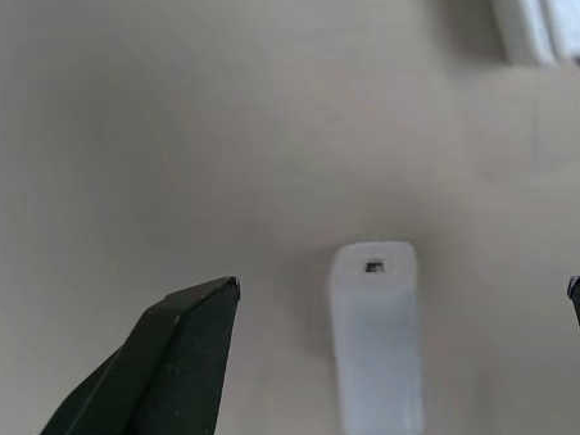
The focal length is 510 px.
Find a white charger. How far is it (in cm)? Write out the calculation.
Location: (377, 345)
Opposite edges: (333, 349), (419, 345)
Span in the image = sqrt((419 - 333)^2 + (349 - 345)^2) = 86 px
Actual span ≈ 2.3 cm
Distance from the camera = focal length * actual span / span in the image = 510 * 2.3 / 86 = 13.6 cm
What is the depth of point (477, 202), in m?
0.14
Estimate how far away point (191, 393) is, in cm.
7.6
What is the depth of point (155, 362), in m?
0.07
